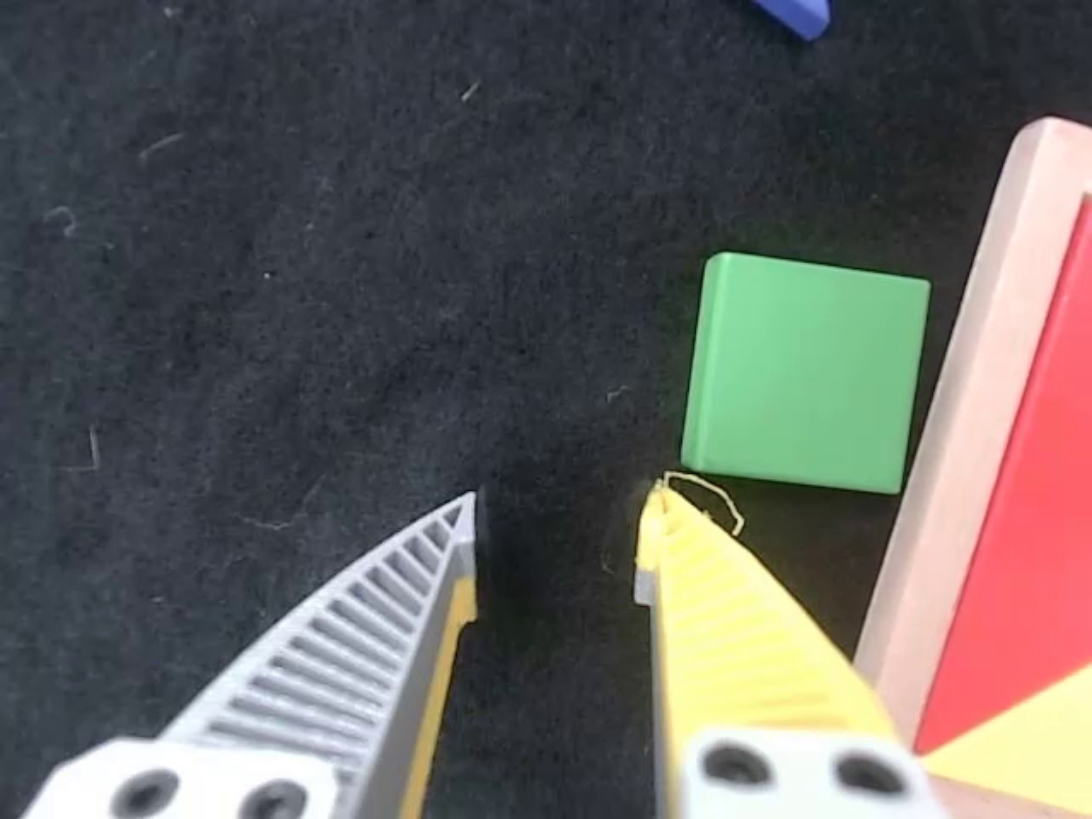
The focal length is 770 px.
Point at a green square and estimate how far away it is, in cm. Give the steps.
Position in the image: (806, 372)
Endpoints: (693, 359), (914, 388)
Size in the image = √((914 − 693)² + (388 − 359)²) = 223 px
Physical size ≈ 3.5 cm
Depth = focal length × physical size ÷ size in the image = 770 × 3.5 ÷ 223 = 12.1 cm
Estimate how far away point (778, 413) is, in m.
0.12
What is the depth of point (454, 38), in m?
0.12
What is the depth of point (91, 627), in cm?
12.7
